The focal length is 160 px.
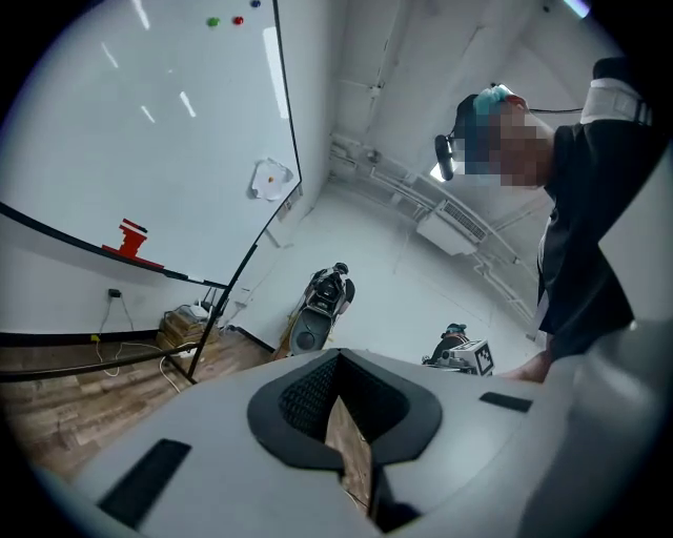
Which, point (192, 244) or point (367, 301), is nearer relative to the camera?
point (192, 244)

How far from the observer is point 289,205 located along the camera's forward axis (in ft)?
6.58

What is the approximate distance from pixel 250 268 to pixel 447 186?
2.96 meters

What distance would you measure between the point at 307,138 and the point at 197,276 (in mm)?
1785

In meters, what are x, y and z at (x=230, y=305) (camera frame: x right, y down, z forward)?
(-1.397, 0.479, 1.836)

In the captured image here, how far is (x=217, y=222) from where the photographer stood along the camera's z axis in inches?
23.17

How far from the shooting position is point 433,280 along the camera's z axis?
2592mm

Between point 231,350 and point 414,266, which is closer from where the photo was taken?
point 231,350

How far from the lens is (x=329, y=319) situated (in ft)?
4.79

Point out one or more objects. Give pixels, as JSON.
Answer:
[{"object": "whiteboard", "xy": [136, 125]}, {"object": "red eraser", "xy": [127, 240]}]

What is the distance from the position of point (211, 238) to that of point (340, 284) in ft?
3.80

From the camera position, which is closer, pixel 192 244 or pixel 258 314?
pixel 192 244

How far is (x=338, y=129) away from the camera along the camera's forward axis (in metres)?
1.77

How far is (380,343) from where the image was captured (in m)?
2.32

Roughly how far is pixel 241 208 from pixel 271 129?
1.337 feet

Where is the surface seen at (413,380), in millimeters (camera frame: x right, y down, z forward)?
(37, 54, 63)

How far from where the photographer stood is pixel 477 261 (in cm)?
240.5

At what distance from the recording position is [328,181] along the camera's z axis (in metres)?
2.75
